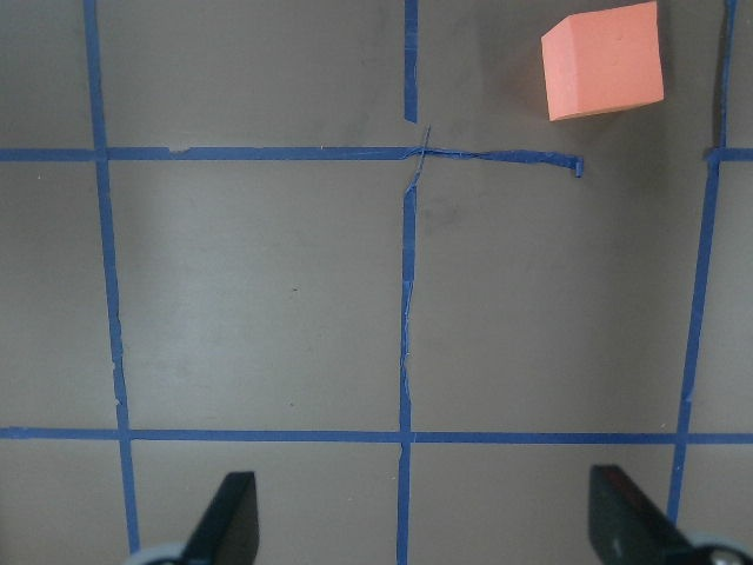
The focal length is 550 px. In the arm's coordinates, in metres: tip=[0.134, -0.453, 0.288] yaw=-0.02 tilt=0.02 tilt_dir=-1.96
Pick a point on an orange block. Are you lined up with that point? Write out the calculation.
Orange block: pixel (602, 64)
Where the gripper would land: (399, 310)
Gap right in the image ≈ 0.135 m
Gap up in the image ≈ 0.173 m
Image right, in the arm's axes = (cos(yaw), sin(yaw)) = (cos(-0.02), sin(-0.02)) = (1.000, -0.020)
Image up, in the arm's axes = (-sin(yaw), cos(yaw)) = (0.020, 1.000)
Move = gap right × image right + gap up × image up = 0.135 × (1.000, -0.020) + 0.173 × (0.020, 1.000) = (0.138, 0.170) m
Target = tip + move = (0.134, -0.453) + (0.138, 0.170) = (0.272, -0.283) m
Length of the move = √(0.138² + 0.170²) = 0.219 m
Lined up (within 0.02 m)? 0.219 ≥ 0.02, so no
